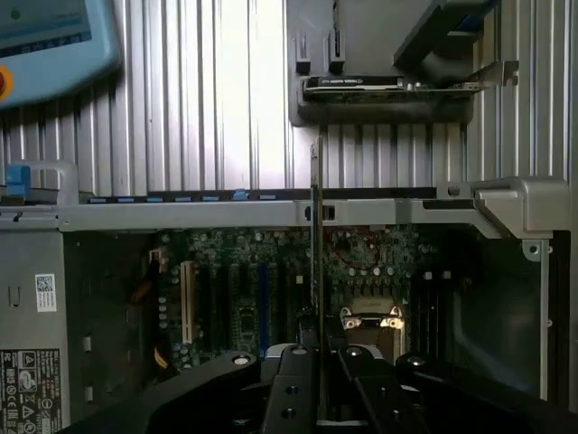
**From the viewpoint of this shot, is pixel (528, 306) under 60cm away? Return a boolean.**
true

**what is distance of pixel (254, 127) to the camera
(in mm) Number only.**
399

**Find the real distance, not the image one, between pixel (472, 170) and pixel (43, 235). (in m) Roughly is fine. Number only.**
0.41

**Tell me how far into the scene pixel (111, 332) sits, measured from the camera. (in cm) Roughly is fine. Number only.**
30

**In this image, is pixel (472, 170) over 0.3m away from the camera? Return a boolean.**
true

